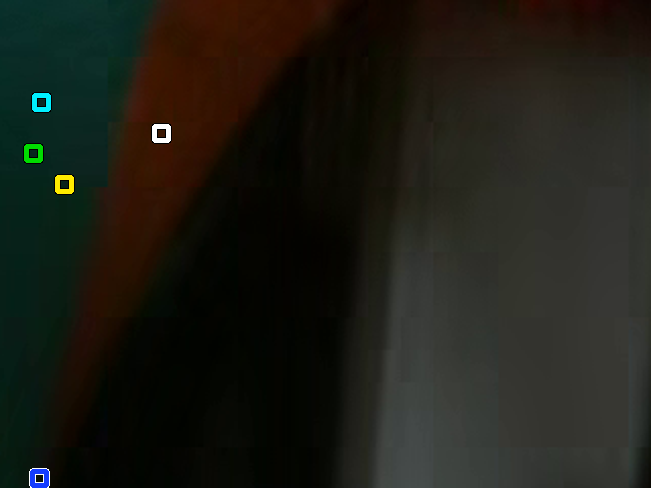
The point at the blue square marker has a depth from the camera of 8.3 cm.
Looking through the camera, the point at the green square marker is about 9.1 cm away.
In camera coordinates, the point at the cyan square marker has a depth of 9.2 cm.
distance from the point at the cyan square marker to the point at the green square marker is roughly 0.6 cm
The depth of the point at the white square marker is 7.8 cm.
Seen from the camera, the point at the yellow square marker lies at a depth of 8.5 cm.
